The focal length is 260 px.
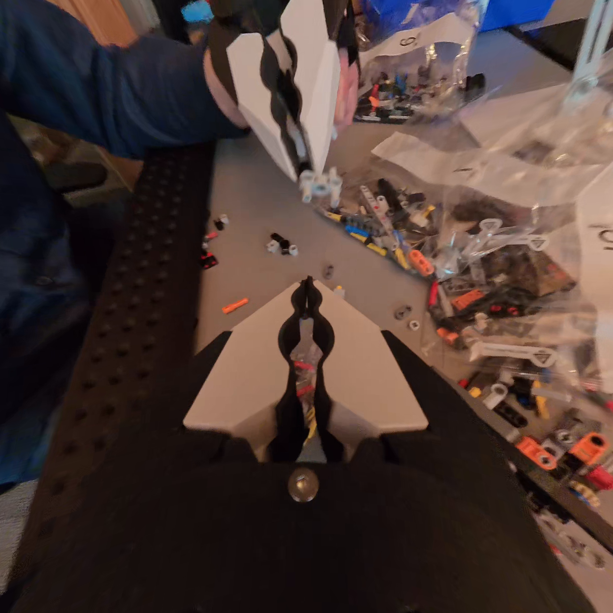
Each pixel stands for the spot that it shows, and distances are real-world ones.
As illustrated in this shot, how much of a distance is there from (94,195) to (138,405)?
741 mm

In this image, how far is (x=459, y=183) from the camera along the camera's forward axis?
0.788 ft

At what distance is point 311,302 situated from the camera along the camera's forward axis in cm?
12.7

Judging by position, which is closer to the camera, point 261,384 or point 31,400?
point 261,384

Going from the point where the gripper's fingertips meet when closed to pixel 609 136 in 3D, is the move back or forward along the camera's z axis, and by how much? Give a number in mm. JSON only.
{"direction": "forward", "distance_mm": 84}

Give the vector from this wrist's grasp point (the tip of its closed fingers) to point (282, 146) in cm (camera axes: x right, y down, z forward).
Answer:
(-1.4, -7.4, -0.9)

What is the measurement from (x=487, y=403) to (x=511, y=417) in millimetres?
33

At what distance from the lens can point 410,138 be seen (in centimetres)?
29.6

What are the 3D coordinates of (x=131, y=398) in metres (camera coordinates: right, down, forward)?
(-0.126, 0.066, 0.185)

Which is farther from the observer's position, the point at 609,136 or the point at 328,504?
the point at 609,136

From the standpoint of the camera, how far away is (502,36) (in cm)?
42.9

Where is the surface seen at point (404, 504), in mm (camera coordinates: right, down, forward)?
(18, 36, 47)

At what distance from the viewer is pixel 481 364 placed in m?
0.175

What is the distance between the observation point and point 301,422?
0.181 meters

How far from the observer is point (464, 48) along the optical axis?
1.046ft

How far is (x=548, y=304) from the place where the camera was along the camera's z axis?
6.94 inches

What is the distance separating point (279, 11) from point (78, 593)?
10.04 inches

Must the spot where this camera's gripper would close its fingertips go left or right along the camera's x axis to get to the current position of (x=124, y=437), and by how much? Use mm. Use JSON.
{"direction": "left", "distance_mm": 43}

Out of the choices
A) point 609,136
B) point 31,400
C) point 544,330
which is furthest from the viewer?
point 31,400

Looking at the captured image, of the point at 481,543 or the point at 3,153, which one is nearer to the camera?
the point at 481,543

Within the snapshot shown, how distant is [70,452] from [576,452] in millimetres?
296

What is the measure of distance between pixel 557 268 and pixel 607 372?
0.255 ft

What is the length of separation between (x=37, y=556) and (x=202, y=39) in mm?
434

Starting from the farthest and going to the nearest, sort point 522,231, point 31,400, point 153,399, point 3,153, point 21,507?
point 21,507 → point 31,400 → point 3,153 → point 522,231 → point 153,399

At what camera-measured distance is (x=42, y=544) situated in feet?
0.492

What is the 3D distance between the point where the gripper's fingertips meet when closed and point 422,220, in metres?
0.147

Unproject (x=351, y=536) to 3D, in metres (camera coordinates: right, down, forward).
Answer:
(0.008, 0.038, 0.043)
